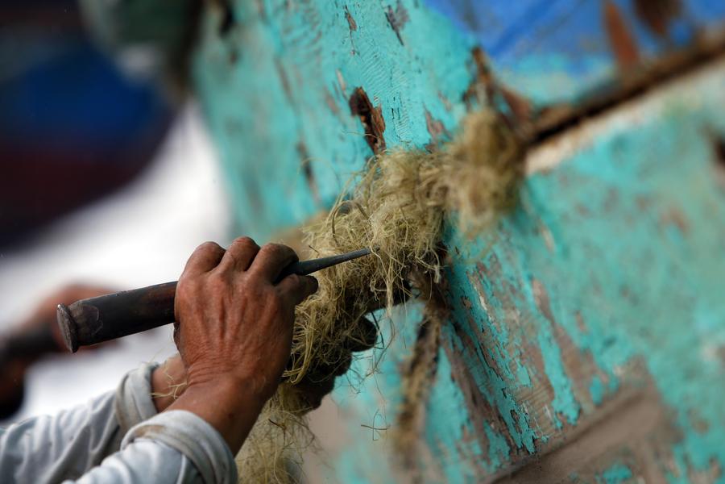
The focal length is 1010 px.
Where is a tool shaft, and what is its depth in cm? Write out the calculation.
Position in the image: (147, 306)
Edges: (62, 328), (369, 251)
Size in the image = √((369 - 62)² + (328 - 251)²) = 317 px
Physical size ≈ 23.5 cm
Depth = focal length · physical size / size in the image = 1010 · 23.5 / 317 = 74.9 cm
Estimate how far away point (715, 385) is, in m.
0.58
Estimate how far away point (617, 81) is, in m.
0.60
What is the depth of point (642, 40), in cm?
58.2
